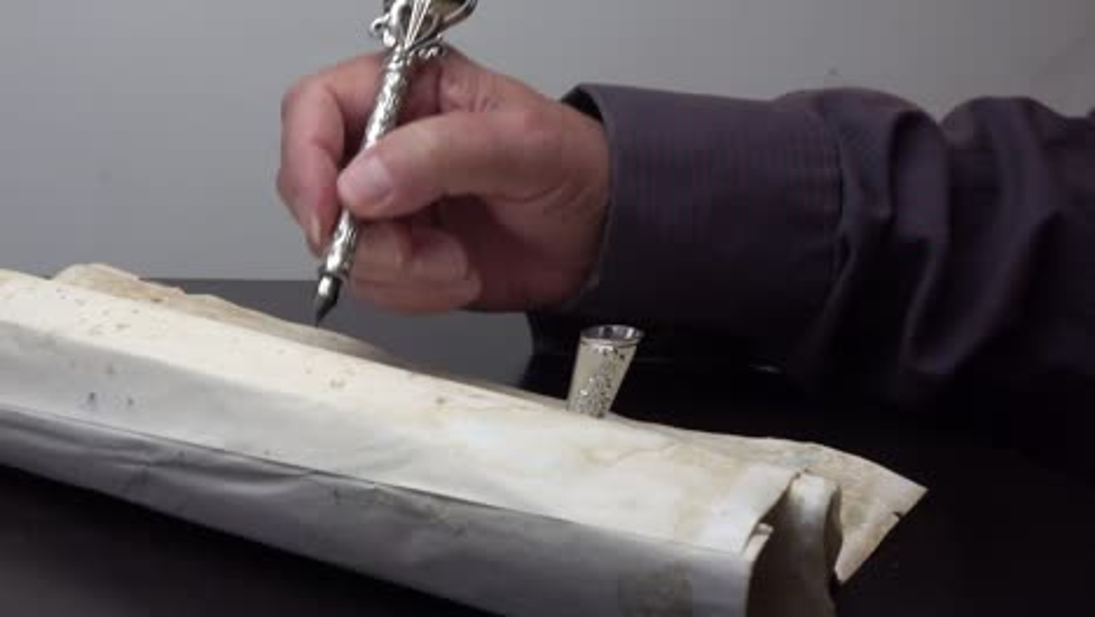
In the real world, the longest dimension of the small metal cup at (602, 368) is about 30 millimeters.
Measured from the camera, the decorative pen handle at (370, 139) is 722 millimeters away.
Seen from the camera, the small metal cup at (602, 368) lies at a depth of 632 millimeters.
